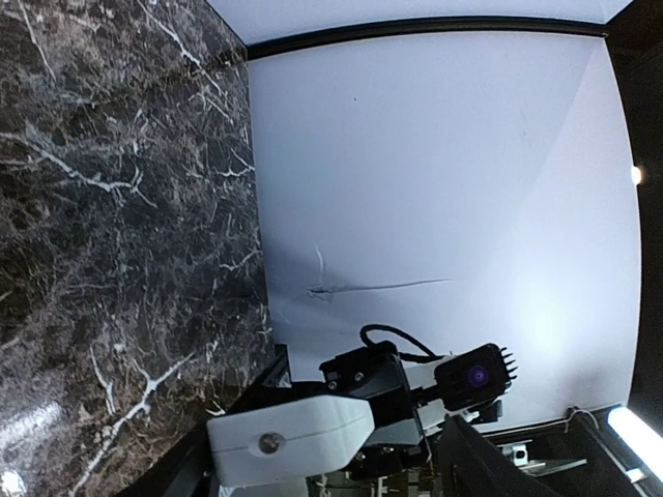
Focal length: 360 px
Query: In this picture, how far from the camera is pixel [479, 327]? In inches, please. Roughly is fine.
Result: Looks like 29 inches.
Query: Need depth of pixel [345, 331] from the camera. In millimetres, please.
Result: Around 801 millimetres.
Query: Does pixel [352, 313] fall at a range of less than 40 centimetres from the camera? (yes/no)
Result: no
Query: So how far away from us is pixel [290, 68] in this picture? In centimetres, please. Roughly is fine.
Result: 78 centimetres or so.
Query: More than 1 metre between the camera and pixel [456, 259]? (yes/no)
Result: no
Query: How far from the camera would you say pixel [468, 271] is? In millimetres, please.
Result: That's 743 millimetres.
